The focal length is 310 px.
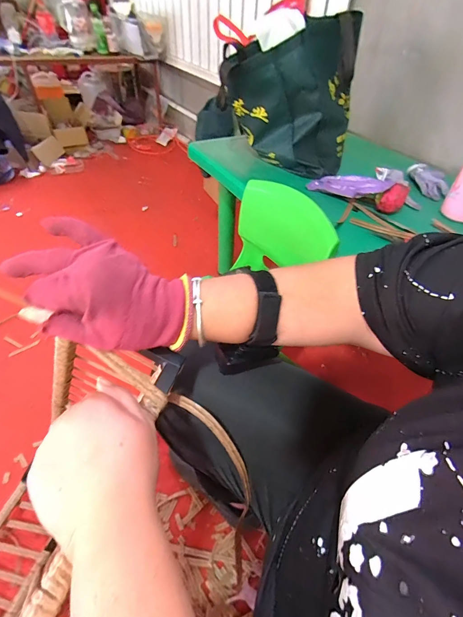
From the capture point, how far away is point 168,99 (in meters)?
2.154

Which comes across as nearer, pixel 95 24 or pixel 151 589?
pixel 151 589

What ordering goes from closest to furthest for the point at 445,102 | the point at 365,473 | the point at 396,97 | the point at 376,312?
the point at 365,473, the point at 376,312, the point at 445,102, the point at 396,97

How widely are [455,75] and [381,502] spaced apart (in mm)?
949

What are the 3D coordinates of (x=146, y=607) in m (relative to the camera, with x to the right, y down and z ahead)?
(-0.043, 0.152, 0.151)

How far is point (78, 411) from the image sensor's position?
22.1 centimetres

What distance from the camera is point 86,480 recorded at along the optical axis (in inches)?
7.61

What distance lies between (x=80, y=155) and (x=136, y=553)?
7.965ft

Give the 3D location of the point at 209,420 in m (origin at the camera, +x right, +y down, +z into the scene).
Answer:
(-0.022, 0.117, 0.315)

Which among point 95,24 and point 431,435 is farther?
point 95,24

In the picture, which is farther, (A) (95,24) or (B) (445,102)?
(A) (95,24)

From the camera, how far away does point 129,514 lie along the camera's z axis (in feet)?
0.592

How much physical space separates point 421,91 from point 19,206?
1730mm

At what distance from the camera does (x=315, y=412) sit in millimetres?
370

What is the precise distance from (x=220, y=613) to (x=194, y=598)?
5.8 centimetres

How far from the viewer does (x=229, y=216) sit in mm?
1040

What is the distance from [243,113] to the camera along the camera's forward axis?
0.792 meters

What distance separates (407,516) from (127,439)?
17.6cm

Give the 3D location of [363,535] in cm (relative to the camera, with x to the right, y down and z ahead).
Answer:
(7.7, 13.4, 17.3)

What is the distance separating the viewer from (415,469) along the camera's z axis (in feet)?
0.555

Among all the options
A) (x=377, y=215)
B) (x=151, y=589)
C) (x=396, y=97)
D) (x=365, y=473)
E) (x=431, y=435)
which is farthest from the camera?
(x=396, y=97)

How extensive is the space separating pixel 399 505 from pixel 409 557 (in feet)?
0.078

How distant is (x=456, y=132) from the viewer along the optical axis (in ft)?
2.611
